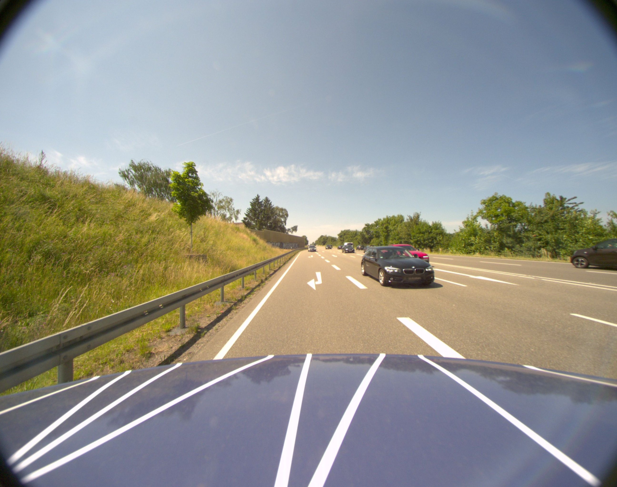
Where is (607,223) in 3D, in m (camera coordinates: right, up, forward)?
(21.37, 1.58, 15.57)

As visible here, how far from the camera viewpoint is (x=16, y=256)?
5.79 m

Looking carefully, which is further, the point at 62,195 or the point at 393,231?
the point at 393,231

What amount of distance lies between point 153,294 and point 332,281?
22.1ft

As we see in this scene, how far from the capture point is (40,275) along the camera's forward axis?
5.91 metres

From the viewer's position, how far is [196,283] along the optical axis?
9.10 metres

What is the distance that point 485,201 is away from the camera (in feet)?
83.7

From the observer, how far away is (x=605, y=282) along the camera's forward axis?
7926 millimetres

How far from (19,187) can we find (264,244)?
87.9 ft

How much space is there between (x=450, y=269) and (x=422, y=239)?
2758cm

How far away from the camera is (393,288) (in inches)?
318

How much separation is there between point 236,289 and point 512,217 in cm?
2897

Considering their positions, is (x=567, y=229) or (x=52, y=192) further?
(x=567, y=229)

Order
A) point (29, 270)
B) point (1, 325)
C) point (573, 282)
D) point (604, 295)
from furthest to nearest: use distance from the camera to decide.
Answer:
point (573, 282), point (604, 295), point (29, 270), point (1, 325)

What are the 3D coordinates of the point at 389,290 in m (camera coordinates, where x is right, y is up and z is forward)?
(2.83, -1.59, 7.74)

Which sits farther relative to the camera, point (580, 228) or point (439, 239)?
point (439, 239)

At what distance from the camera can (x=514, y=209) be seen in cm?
2475

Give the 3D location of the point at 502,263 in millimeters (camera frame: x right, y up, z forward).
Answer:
(13400, -1247, 15091)

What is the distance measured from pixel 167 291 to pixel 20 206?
226 inches

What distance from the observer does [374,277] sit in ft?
28.8

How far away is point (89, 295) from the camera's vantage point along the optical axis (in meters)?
5.95

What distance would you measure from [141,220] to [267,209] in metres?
59.0

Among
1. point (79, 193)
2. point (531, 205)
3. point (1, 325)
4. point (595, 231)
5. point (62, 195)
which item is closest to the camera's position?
point (1, 325)
